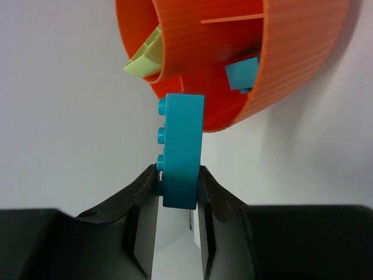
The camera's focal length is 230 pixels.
Could you estimate how far the cyan studded plastic brick at <181, 146> is from the camera (cm)? Just the number. 12.6
Which is further into the scene, point <168, 176> or point <103, 68>? point <103, 68>
What distance separates the round bright-orange ribbed plastic dish at <297, 53> from the camera (cm)? Just the number. 11.4
What's the z-distance of point <177, 185> from the camera (cm)? Just the number. 13.1
